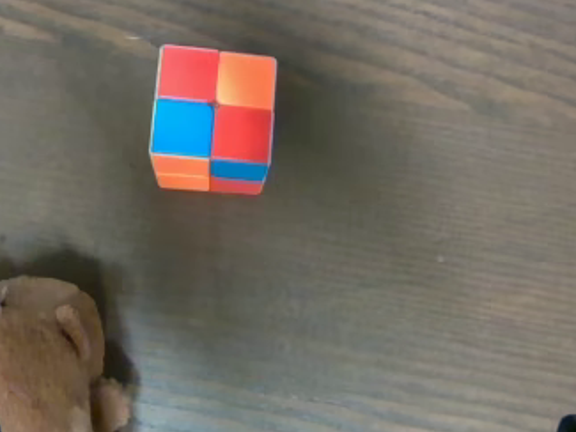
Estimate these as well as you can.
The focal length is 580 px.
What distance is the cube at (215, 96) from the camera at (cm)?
23.9 cm.
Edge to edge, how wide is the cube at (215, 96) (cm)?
4.9 cm.
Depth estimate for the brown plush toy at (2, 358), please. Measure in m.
0.188 m.
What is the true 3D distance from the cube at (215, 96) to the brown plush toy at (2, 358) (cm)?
12.9 cm.
